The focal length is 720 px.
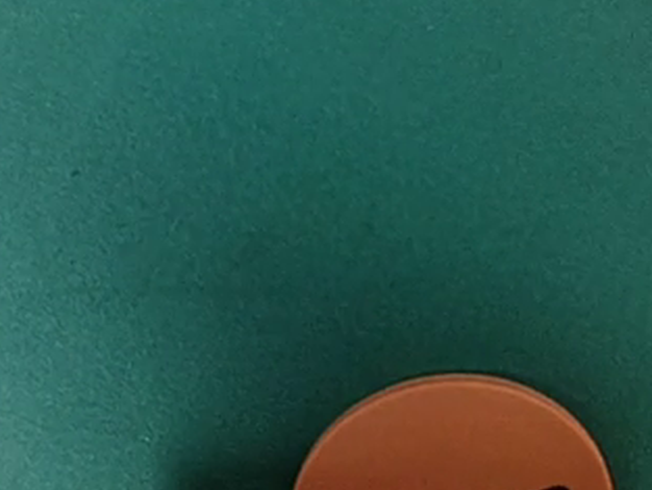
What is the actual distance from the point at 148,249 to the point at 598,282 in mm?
65

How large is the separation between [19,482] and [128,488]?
21 millimetres

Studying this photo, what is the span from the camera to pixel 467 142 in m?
0.10

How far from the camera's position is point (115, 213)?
10.3 cm

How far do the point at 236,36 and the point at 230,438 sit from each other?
2.32 inches

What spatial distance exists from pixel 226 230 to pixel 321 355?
2.2cm

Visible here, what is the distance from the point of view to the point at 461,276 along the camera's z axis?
9.9 centimetres

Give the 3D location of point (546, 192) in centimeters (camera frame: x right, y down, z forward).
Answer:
(3.1, -0.7, 9.6)

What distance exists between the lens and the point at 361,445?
0.10 metres

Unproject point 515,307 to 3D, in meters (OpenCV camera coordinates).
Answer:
(0.026, 0.009, 0.098)

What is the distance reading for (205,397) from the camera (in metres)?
0.10

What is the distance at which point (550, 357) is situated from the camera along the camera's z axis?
0.10 metres

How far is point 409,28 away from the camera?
96 mm

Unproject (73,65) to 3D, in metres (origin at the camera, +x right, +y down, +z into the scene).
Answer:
(-0.038, -0.026, 0.102)

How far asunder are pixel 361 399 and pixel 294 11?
5.6 cm

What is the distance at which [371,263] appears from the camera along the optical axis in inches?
3.93

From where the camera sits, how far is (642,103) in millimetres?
93
